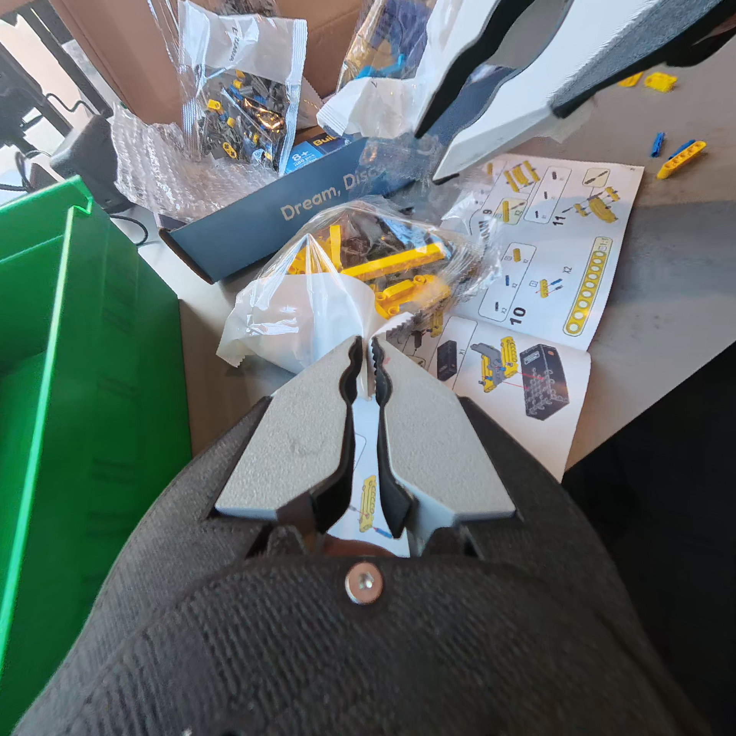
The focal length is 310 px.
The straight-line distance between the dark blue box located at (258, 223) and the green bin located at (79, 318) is 0.14 meters.
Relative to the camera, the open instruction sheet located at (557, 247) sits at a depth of 0.22 meters.
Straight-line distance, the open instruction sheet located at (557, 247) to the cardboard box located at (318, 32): 0.37 meters.
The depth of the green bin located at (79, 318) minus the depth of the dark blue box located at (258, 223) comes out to -0.10 meters.
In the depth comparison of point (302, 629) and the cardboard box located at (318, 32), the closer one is point (302, 629).
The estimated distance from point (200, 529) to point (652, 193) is 0.35 meters.
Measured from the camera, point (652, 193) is 0.24 meters away.
